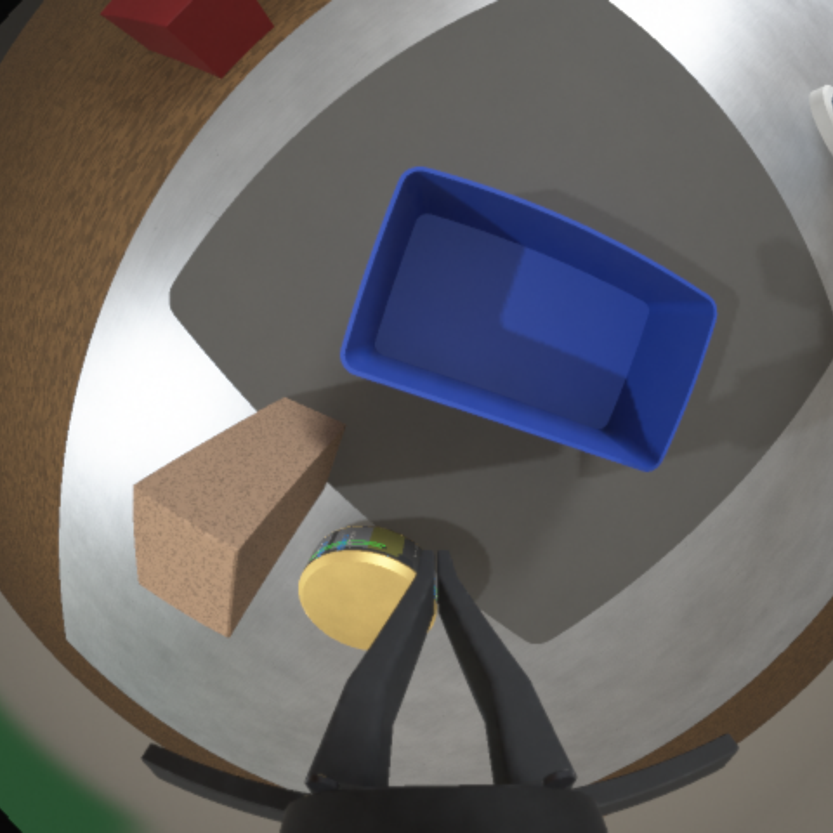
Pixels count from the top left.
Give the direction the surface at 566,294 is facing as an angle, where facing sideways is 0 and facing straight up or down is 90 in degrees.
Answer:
90°.
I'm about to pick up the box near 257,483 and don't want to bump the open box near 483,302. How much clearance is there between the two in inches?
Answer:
1.7 in.
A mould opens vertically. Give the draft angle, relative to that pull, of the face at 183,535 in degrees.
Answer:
90°.
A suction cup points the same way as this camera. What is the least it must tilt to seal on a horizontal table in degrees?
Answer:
16°.
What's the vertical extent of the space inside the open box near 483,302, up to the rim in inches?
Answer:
2.3 in.
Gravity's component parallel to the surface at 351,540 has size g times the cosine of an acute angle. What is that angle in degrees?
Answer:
0°.
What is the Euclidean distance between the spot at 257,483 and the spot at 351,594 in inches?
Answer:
4.3 in.
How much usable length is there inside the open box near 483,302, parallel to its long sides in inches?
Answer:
5.4 in.
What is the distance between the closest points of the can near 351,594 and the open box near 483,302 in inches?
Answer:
3.8 in.
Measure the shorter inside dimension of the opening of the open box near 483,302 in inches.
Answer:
3.1 in.
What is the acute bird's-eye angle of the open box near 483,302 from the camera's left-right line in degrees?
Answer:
18°.
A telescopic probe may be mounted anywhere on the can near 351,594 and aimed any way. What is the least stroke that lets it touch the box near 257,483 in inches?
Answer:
1.0 in.
